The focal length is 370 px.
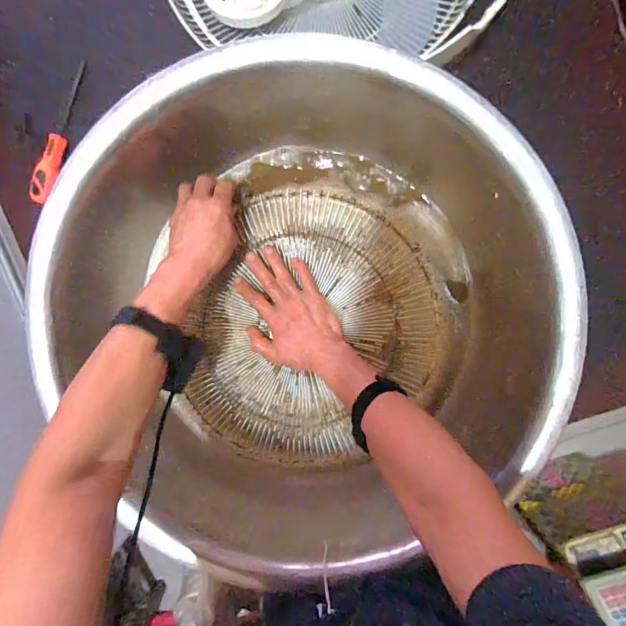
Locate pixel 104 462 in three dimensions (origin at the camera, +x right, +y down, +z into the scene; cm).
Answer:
(-18.0, 12.9, 32.3)

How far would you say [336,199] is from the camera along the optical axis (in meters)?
0.541

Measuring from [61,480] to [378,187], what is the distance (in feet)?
1.637

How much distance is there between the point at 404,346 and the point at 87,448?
0.398m

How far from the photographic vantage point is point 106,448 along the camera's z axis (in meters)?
0.329

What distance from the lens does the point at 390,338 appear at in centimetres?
53.5

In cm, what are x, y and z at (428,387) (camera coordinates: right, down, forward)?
(17.0, 11.0, 55.0)

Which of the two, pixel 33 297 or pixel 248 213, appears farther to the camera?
pixel 248 213

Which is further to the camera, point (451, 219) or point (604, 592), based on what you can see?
point (604, 592)

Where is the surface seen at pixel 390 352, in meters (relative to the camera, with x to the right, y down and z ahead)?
(0.110, 0.057, 0.536)

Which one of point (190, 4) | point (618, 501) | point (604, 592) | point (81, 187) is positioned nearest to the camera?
point (81, 187)

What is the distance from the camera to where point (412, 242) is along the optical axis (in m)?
0.546

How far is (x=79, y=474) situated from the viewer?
304 millimetres

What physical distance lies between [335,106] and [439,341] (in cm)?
36.1

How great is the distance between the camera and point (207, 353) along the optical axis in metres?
0.541

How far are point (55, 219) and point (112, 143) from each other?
107mm

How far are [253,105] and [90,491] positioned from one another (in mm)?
476

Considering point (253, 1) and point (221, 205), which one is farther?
point (253, 1)

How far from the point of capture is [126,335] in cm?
37.6

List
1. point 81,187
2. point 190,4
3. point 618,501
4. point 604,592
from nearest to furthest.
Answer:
point 81,187
point 190,4
point 604,592
point 618,501

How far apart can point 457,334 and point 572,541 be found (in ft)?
2.408

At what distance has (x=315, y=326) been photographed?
0.505 m

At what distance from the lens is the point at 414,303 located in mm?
539
